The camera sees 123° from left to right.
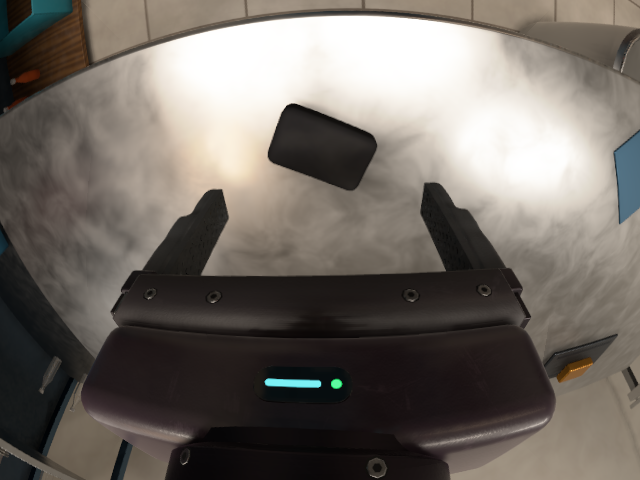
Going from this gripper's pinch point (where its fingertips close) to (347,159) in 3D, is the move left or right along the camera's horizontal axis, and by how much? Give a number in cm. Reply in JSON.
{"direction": "right", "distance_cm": 2.0}

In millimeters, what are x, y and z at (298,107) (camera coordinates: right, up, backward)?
(-16, 100, -210)

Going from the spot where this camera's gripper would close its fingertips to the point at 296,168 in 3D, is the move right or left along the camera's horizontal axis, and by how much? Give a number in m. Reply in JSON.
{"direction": "left", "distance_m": 0.020}

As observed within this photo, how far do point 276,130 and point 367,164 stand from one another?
7.6 centimetres

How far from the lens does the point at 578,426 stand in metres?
1.538

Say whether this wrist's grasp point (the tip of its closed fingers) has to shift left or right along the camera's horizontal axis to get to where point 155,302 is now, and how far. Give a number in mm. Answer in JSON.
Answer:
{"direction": "left", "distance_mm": 47}

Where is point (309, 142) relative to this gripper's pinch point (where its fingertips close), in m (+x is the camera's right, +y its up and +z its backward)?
(-0.009, 0.051, -0.054)

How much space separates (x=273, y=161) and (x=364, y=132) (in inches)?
2.98

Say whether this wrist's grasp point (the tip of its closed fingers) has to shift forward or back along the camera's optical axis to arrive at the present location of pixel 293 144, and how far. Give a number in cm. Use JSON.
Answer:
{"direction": "forward", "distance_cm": 5.6}

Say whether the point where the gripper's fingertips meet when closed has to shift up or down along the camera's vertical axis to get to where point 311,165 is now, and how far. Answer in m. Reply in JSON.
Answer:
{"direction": "up", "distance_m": 0.036}

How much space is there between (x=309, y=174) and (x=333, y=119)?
0.048 metres

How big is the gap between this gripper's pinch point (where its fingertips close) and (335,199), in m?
0.118

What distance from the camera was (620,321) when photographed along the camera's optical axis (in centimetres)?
41.8

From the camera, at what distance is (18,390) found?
31.95 inches

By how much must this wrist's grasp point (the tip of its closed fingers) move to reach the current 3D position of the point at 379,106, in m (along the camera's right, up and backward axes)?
(0.048, 0.088, -0.063)

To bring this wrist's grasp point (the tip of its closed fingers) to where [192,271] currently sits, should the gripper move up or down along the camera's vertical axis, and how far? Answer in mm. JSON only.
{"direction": "down", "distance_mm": 36}

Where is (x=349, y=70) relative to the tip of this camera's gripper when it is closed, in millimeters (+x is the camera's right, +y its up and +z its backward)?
(22, 112, -47)

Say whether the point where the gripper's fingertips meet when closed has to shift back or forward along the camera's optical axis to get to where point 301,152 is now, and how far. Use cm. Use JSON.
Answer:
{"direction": "forward", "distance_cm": 5.9}

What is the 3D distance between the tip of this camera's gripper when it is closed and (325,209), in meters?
0.123

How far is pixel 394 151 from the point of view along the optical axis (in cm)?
24.8
